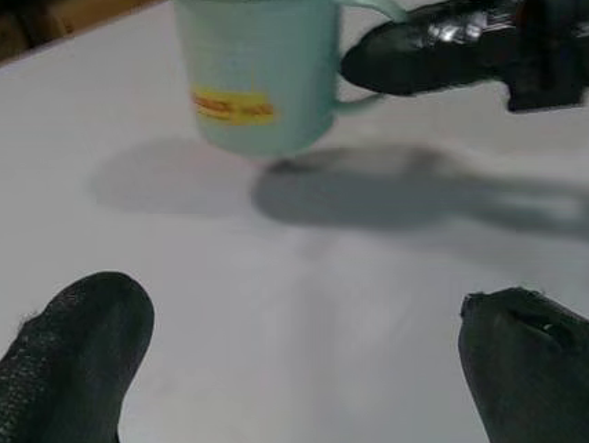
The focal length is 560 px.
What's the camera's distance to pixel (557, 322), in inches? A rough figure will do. 3 in
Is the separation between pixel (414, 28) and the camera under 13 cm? no
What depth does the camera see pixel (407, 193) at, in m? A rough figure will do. 0.30 m
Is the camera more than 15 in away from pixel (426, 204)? no
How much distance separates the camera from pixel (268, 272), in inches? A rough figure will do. 11 in
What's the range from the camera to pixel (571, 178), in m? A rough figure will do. 0.29 m
